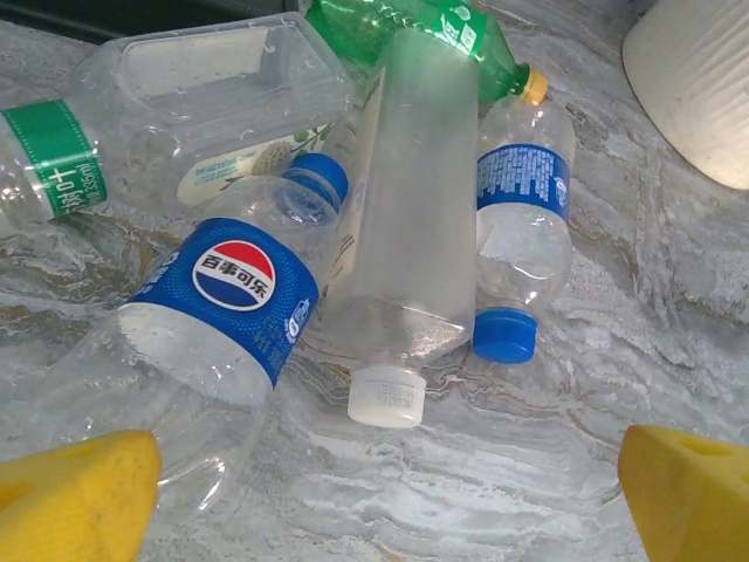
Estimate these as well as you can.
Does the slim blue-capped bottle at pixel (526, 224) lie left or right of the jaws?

right

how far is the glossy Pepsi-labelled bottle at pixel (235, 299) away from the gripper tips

7.6 centimetres

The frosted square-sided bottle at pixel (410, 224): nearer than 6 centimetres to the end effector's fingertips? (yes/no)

no

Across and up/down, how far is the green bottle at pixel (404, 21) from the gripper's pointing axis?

right 1.0 centimetres, then up 9.3 centimetres

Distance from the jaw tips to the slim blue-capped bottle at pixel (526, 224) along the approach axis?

15.0 centimetres

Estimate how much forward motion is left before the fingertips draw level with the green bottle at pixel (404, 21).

22.8 centimetres

